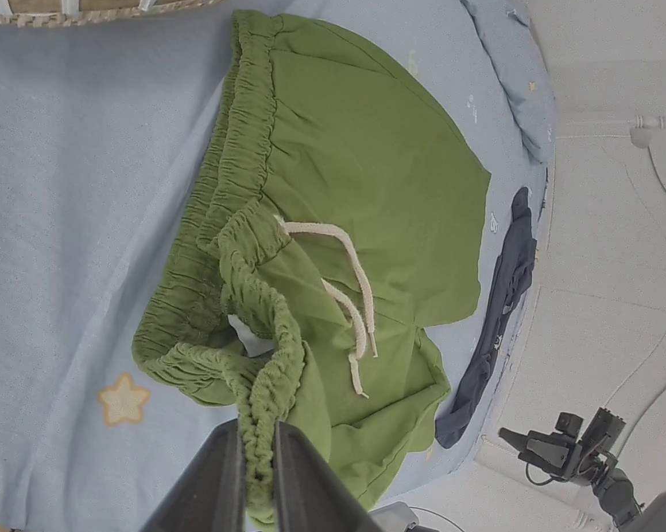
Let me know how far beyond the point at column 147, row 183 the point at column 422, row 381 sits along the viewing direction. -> My estimate is 0.246 m.
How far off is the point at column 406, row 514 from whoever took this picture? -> Somewhere near 0.517 m.
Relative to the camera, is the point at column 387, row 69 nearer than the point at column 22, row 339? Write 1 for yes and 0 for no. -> 0
